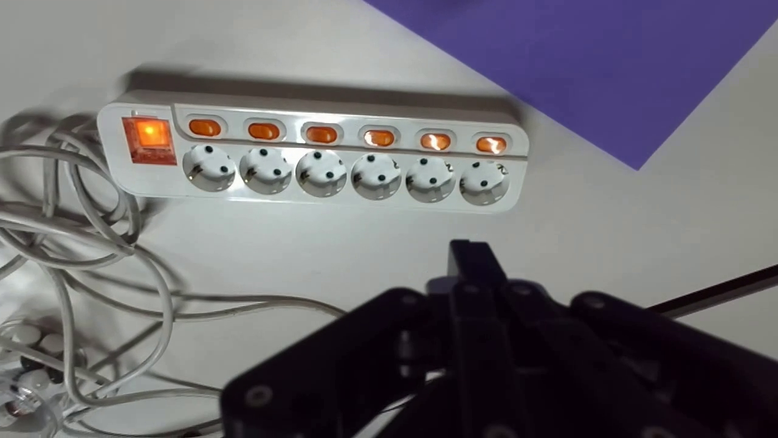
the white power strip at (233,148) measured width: 0.078 meters
